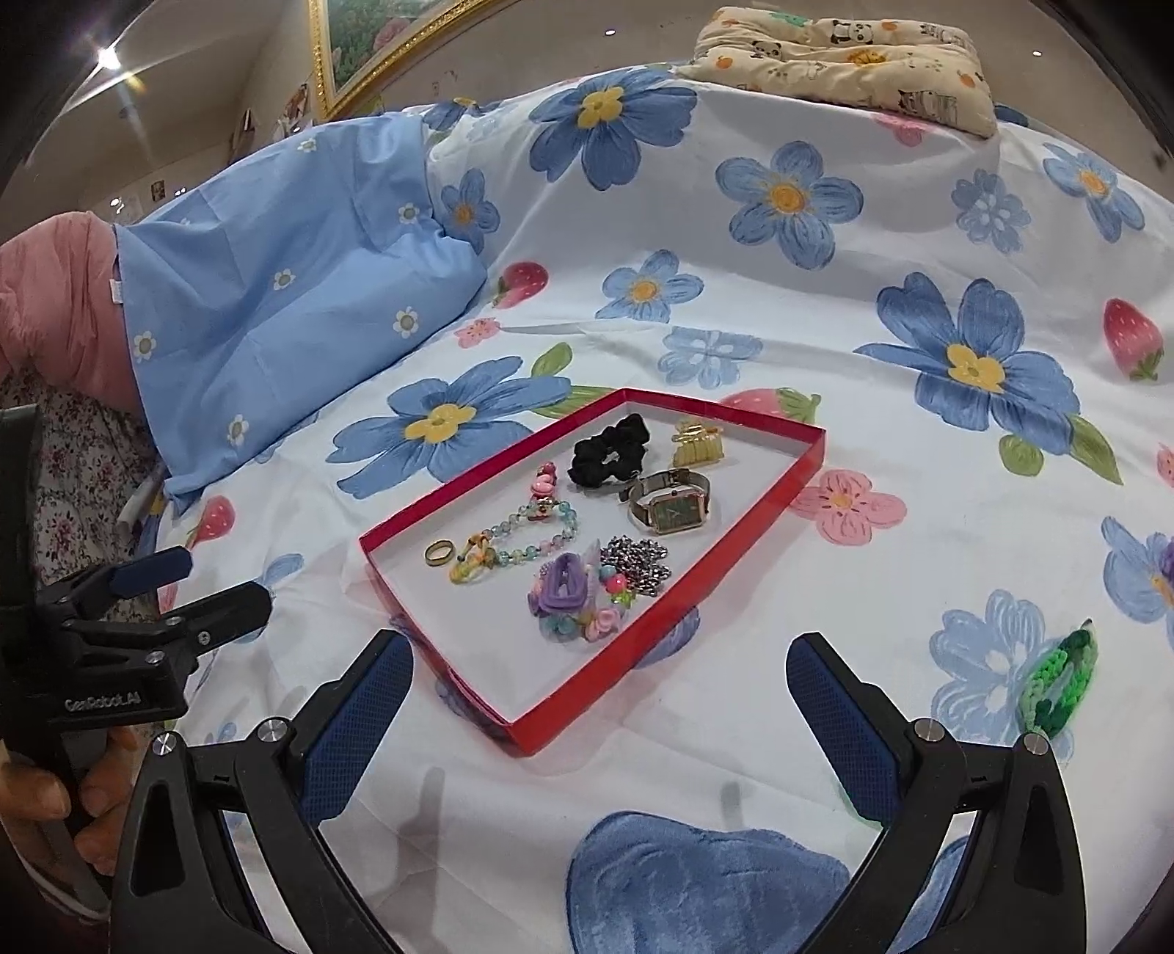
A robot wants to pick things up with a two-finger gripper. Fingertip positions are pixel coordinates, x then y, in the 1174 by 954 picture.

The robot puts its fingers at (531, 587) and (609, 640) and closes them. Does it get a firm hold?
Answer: Yes

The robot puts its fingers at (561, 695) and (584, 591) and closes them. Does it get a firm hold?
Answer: No

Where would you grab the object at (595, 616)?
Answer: [[527, 630], [612, 581]]

